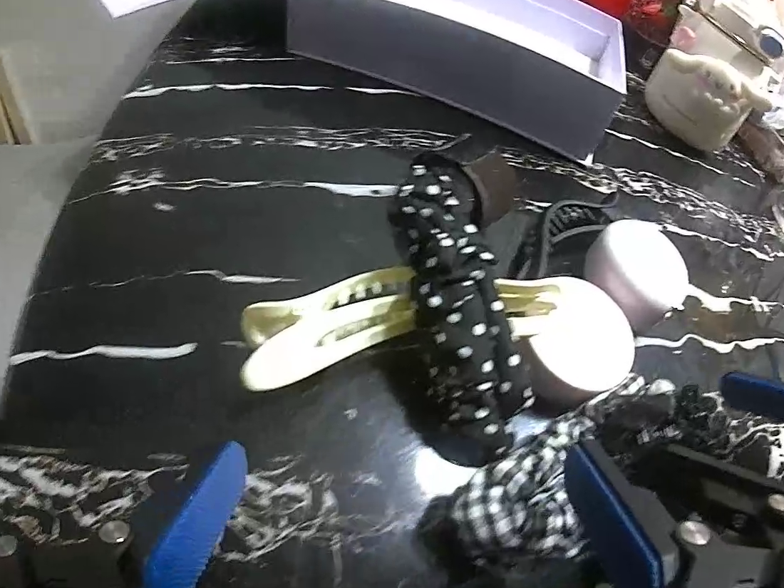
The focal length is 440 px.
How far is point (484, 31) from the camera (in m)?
0.211
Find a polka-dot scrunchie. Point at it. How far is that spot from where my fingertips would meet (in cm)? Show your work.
Where the fingertips would meet: pixel (405, 430), depth ≈ 13.1 cm
Polka-dot scrunchie: pixel (477, 371), depth ≈ 12.9 cm
Ahead = object depth - fingertip depth = 12.9 - 13.1 = -0.2 cm
Right of the fingertips ≈ 2.2 cm
Down from the fingertips ≈ -1.8 cm
Straight-line distance = sqrt(ahead^2 + right^2 + down^2) = sqrt((-0.2)^2 + 2.2^2 + (-1.8)^2) = 2.8 cm
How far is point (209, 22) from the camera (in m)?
0.285
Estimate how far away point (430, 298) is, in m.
0.133
